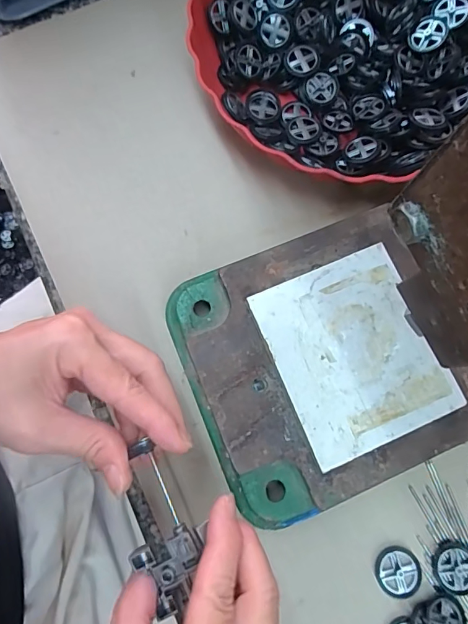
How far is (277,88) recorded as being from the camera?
34.2 centimetres

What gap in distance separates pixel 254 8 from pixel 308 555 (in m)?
0.399

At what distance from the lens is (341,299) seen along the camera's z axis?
0.876ft

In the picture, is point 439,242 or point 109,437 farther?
point 109,437

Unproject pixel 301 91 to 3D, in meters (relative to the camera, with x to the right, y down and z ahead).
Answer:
(0.054, -0.175, 0.337)

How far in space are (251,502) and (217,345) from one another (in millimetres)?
94

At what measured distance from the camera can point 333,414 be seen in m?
0.255

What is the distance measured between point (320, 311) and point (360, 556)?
6.21 inches

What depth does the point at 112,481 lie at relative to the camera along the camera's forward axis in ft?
0.710

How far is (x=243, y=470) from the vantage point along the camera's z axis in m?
0.259

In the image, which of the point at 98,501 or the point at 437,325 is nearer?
the point at 437,325

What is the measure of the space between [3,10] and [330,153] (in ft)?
0.943

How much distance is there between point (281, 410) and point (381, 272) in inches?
4.10

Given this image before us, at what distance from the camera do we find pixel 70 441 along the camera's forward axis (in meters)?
0.216

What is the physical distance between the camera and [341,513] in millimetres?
295

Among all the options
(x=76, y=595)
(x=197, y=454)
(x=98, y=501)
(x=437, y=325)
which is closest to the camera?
(x=437, y=325)

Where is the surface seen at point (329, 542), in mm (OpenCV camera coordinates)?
(61, 145, 290)

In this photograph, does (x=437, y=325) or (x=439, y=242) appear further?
(x=437, y=325)

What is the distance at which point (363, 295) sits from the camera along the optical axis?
10.55 inches

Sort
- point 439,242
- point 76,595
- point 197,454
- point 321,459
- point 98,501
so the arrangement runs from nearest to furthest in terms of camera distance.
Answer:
point 439,242, point 321,459, point 197,454, point 76,595, point 98,501

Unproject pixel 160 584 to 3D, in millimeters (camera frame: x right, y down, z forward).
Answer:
(-35, 130, 223)

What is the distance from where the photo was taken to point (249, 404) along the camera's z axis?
26.6 cm

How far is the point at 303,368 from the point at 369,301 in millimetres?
58
